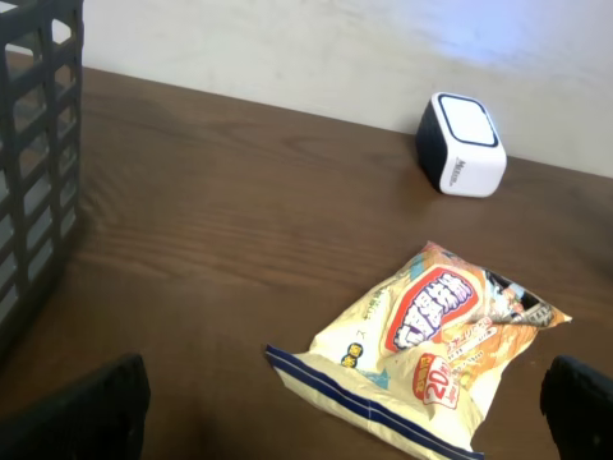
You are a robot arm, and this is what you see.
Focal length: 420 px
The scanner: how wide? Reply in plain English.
The physical width of the scanner comes out to 11.3 centimetres.
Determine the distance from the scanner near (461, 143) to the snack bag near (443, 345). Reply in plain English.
The snack bag lies at a distance from the scanner of about 29.0 centimetres.
